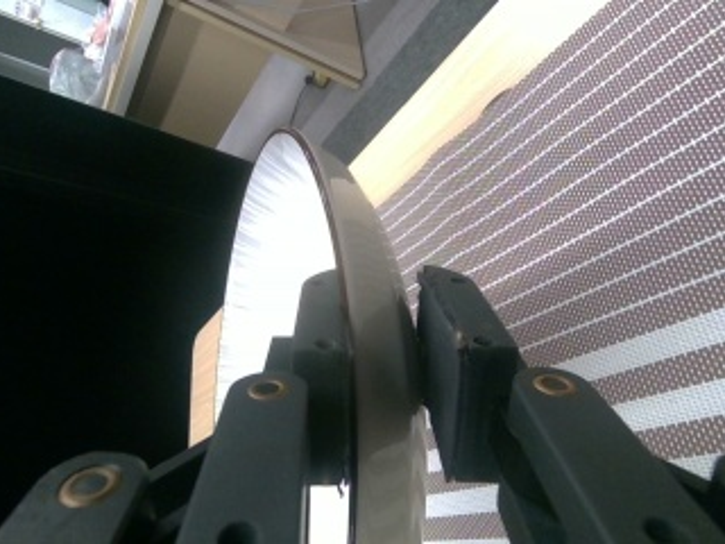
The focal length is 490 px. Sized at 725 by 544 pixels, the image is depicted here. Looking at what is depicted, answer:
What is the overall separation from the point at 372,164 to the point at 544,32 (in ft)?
0.507

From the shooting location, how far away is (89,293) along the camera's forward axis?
4.373 ft

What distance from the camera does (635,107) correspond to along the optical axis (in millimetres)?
218

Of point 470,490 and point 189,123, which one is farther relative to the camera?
point 189,123

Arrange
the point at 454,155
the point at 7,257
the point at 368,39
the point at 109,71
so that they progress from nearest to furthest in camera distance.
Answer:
the point at 454,155 < the point at 7,257 < the point at 109,71 < the point at 368,39

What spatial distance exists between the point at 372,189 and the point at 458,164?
0.297 ft

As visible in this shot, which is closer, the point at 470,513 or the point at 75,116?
the point at 470,513

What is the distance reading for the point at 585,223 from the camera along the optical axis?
22.8 centimetres

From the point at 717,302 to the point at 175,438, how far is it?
1.406 meters

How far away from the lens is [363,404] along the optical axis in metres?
0.080

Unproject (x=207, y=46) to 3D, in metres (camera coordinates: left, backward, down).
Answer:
(0.468, -1.459, -0.681)

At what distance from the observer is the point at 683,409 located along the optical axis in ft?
0.602

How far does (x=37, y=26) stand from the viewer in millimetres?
3685

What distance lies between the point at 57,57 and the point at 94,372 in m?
1.216

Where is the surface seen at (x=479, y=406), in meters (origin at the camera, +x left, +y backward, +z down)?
(-0.018, -0.076, 0.020)

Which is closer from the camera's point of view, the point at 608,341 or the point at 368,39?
the point at 608,341

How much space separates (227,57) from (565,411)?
5.448ft

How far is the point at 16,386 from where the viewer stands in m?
1.162

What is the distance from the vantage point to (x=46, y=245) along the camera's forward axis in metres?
1.304

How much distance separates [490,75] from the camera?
29.4 centimetres

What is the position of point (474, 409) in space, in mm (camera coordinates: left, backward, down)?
(-17, -76, 21)

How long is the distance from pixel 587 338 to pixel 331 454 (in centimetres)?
17.4

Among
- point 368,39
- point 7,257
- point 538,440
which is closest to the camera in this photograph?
point 538,440
